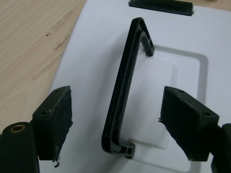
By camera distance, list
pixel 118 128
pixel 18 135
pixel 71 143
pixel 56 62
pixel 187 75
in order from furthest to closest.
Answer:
pixel 56 62 → pixel 187 75 → pixel 71 143 → pixel 118 128 → pixel 18 135

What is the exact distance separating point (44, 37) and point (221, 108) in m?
0.21

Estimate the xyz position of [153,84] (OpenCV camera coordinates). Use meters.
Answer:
(0.036, -0.002, 0.154)

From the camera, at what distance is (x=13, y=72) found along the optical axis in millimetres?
183

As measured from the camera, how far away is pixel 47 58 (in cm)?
18.9

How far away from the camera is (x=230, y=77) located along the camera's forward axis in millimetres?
157

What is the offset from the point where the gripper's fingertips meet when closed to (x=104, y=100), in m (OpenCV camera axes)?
(-0.011, 0.006, 0.035)

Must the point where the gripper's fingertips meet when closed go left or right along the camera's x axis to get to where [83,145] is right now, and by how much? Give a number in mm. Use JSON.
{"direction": "left", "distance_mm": 29}

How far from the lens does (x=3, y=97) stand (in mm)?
173

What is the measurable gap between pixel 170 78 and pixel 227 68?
57mm

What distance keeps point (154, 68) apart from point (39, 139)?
0.12 meters

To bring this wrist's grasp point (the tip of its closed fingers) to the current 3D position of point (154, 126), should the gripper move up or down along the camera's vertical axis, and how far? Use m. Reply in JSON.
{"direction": "down", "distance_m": 0.028}

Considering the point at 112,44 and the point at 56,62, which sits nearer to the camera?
the point at 112,44

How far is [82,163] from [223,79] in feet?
0.50

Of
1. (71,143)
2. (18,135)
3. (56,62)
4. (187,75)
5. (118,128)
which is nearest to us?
(18,135)

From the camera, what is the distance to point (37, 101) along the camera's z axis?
0.17 meters

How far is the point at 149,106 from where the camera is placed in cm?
14.7

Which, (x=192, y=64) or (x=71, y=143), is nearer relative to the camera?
(x=71, y=143)

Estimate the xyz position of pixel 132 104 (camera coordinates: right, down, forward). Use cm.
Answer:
(1.5, 1.7, 14.7)

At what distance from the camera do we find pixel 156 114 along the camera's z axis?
14.5 cm

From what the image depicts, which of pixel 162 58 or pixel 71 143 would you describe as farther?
pixel 162 58

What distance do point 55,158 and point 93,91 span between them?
0.278ft

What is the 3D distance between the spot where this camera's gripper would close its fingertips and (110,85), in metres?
0.04

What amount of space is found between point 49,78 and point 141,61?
10.8cm

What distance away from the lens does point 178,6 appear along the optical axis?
0.18 meters

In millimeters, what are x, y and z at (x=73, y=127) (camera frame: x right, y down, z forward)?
(-38, 38, 142)

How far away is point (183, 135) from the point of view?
82mm
